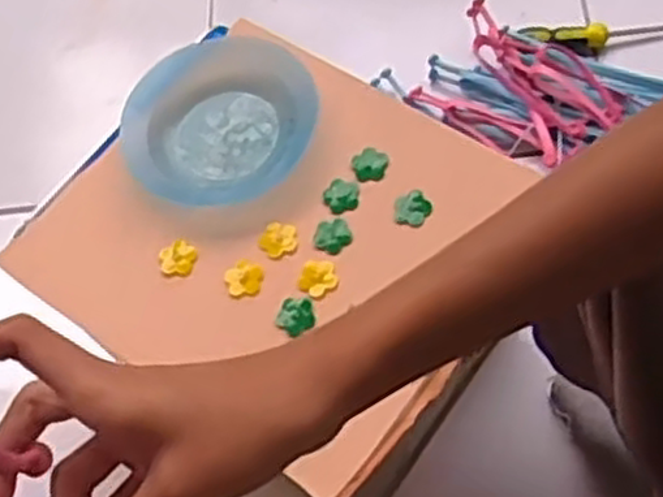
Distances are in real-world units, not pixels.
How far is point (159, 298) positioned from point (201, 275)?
2.9 centimetres

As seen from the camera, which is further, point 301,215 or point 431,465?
point 431,465

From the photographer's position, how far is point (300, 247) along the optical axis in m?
0.56

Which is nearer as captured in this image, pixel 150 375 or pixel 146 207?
pixel 150 375

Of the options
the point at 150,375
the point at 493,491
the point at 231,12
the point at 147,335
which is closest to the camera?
the point at 150,375

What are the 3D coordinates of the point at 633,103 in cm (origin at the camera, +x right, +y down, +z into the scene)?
(27.4, -13.2, 81.4)

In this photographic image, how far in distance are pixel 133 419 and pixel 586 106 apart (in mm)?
620

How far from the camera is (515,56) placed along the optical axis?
84.1 centimetres

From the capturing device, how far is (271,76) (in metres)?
0.61

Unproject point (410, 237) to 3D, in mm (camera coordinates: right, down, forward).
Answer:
(48, -7, 553)

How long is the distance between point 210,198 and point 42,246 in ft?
0.36

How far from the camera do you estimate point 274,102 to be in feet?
1.99

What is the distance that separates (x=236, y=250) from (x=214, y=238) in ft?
0.05

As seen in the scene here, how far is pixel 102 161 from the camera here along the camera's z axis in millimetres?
592

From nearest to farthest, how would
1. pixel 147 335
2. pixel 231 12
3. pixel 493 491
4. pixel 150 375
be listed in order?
pixel 150 375, pixel 147 335, pixel 493 491, pixel 231 12

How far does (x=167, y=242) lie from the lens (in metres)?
0.57

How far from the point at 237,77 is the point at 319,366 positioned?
33.4 centimetres

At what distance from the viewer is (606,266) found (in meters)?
0.34

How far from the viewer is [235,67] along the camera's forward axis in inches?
23.90

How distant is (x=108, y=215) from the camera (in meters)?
0.58

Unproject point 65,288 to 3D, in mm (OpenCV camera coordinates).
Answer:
(-164, 24, 578)

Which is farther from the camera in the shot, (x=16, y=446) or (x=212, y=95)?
(x=212, y=95)

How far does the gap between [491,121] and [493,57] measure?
0.07 meters
